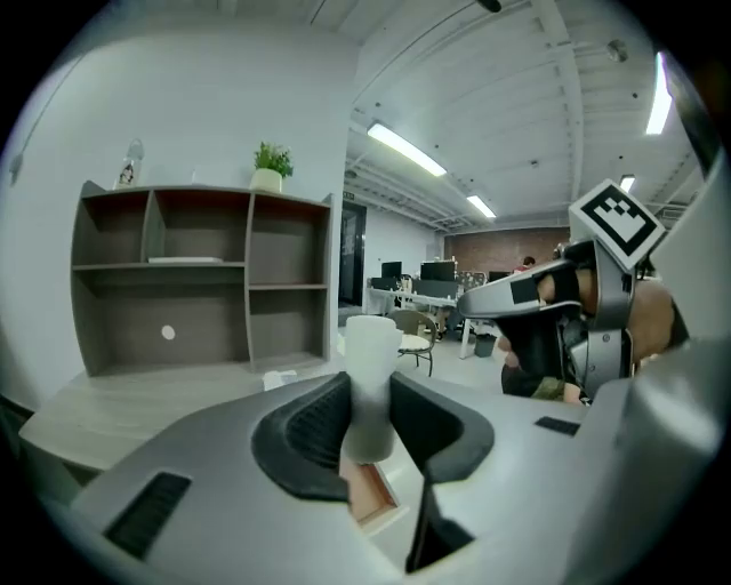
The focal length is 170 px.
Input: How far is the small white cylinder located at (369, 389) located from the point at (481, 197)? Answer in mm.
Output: approx 4166 mm
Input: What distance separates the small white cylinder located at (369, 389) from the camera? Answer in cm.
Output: The camera is 10.1 cm from the small white cylinder located at (369, 389).
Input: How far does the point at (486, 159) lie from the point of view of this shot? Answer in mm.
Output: The depth is 1805 mm.
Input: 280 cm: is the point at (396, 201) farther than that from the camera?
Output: Yes
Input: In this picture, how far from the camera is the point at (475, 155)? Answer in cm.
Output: Approximately 179.9 cm.
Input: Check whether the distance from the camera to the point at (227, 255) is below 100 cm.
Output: Yes
